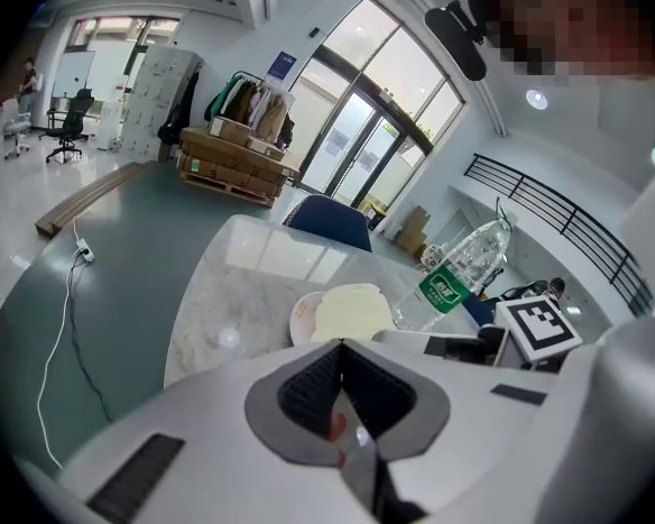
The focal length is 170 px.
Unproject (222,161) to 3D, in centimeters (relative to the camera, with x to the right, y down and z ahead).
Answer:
(-121.8, -114.2, 160.4)

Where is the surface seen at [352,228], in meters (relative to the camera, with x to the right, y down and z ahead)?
(0.090, -0.121, 0.591)

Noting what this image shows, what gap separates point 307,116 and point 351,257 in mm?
3603

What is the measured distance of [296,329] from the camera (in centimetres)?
21.7

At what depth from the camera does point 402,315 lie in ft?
1.14

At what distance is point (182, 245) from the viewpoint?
3.474ft

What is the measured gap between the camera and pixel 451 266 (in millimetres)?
274

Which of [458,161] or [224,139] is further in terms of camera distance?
[458,161]

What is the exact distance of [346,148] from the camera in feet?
10.76

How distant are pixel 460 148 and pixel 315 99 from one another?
3956 mm

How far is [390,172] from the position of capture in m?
3.83

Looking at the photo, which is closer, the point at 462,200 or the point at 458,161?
the point at 458,161

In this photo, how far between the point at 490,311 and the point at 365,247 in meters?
0.97

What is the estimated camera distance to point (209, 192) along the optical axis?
1710mm

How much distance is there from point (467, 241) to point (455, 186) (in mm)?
5433

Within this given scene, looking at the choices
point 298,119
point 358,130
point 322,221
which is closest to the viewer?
point 322,221

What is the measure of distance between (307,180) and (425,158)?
319.8cm

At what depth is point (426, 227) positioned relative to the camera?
4787 millimetres

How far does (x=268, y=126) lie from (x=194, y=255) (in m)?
2.32

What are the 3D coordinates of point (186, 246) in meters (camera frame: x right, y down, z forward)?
(-1.060, -0.110, 1.079)

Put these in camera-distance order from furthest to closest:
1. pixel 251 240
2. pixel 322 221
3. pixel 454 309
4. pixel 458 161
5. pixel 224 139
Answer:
pixel 458 161
pixel 224 139
pixel 454 309
pixel 322 221
pixel 251 240

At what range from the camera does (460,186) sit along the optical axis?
3.76m

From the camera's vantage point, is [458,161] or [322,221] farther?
[458,161]
